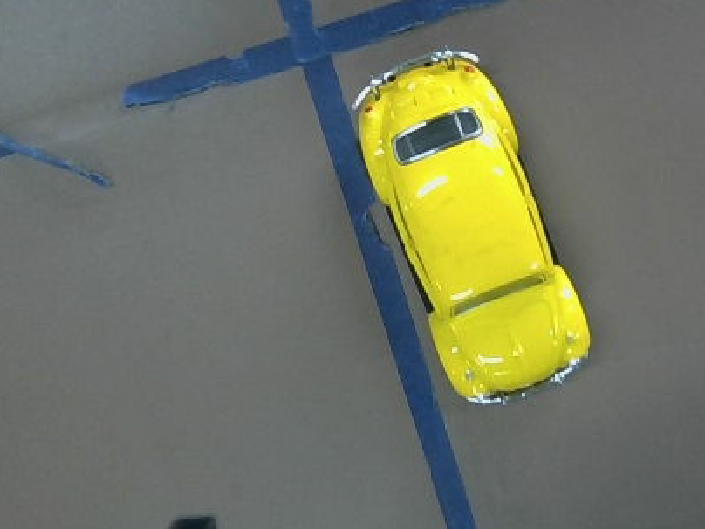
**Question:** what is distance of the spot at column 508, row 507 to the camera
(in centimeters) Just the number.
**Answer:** 28.7

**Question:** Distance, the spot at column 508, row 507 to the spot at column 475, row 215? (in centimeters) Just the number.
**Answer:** 11.4

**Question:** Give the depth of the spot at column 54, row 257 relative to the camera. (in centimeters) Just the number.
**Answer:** 28.2

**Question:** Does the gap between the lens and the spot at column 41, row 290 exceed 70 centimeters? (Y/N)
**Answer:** N

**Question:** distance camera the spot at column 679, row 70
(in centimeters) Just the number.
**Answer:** 25.5

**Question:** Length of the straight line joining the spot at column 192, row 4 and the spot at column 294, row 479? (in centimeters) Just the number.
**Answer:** 16.5

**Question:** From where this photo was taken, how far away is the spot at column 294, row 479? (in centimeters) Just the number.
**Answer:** 29.0

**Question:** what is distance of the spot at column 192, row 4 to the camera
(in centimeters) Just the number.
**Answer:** 26.3

